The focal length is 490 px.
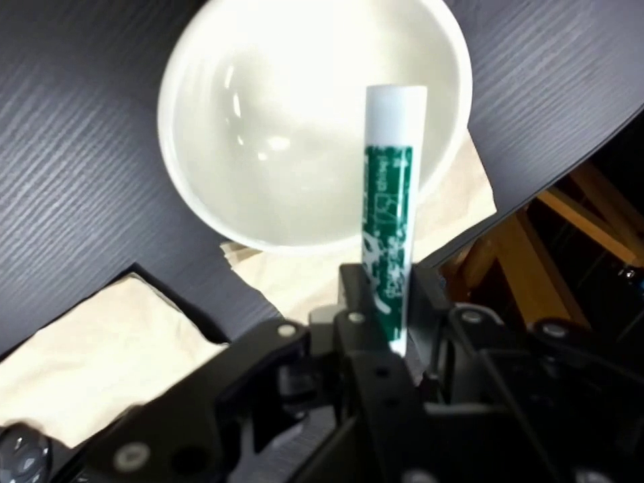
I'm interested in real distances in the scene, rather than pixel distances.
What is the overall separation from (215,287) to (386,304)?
0.19 m

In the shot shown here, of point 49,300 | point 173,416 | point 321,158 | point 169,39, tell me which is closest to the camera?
point 173,416

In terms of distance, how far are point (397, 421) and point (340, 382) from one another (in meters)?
0.04

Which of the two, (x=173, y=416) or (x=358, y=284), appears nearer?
(x=173, y=416)

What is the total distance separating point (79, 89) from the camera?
22.5cm

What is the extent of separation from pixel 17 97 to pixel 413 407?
0.23m

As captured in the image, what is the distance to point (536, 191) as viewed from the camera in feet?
1.13

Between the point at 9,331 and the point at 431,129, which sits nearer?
the point at 431,129

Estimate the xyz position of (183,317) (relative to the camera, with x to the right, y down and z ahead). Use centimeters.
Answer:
(-9.6, 5.3, 33.4)

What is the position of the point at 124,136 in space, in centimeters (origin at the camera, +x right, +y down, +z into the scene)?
(-10.0, -5.3, 24.4)

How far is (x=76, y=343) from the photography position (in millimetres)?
323

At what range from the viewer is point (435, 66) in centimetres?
21.5

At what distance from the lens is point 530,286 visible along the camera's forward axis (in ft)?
3.97

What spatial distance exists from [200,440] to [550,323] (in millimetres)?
88

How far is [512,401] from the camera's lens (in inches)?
3.57

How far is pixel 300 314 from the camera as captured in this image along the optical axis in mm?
356

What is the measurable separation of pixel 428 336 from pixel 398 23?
0.456ft

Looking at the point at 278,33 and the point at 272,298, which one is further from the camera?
the point at 272,298

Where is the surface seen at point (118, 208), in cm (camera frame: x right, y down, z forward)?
(-11.3, -1.8, 26.8)

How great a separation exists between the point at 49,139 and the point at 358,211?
0.532 feet

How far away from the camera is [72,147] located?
24.1 cm

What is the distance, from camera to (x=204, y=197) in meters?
0.22

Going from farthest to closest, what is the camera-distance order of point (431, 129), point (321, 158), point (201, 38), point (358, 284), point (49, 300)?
1. point (49, 300)
2. point (321, 158)
3. point (431, 129)
4. point (201, 38)
5. point (358, 284)
